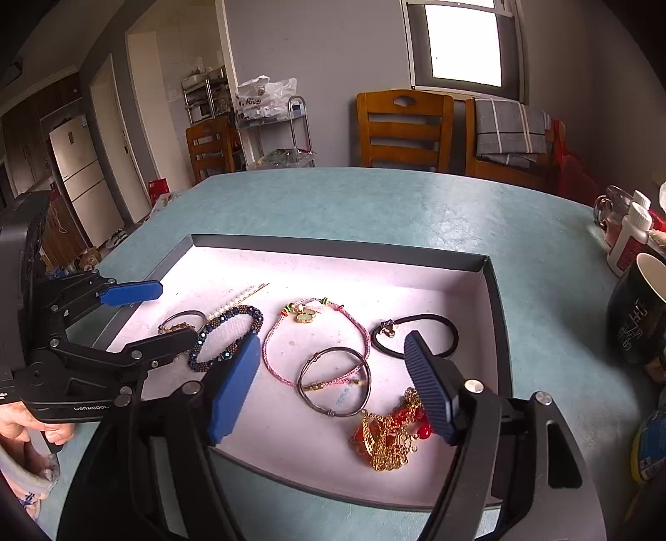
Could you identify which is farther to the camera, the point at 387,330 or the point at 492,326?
the point at 387,330

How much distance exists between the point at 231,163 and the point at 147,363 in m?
1.524

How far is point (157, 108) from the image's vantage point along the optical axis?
152.0cm

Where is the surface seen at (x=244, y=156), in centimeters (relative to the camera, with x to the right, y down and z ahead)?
(-54.0, -72.9, 142.5)

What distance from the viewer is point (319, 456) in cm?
11.8

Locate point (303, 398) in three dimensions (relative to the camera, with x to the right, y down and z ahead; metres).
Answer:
(-0.017, 0.079, 0.148)

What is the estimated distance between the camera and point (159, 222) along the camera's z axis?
16.23 inches

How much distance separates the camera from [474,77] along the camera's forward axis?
77.0cm

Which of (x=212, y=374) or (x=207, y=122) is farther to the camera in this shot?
(x=207, y=122)

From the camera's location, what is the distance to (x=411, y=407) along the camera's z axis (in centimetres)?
12.6

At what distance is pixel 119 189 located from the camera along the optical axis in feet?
7.196

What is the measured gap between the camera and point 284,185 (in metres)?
0.435

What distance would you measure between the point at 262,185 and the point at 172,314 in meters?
0.314

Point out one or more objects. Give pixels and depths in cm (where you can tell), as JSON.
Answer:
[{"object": "thin metal bangle", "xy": [333, 412]}, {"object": "dark mug", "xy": [637, 312]}, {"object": "teal table", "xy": [375, 200], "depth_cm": 34.8}, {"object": "dark blue beaded bracelet", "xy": [233, 325]}, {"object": "white floor", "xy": [416, 275], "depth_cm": 19.9}, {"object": "pink cord bracelet", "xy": [275, 366]}]

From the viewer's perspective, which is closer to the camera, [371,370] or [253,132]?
[371,370]

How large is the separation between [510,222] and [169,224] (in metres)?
0.544

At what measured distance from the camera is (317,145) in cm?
119.6

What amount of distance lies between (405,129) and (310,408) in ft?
3.604
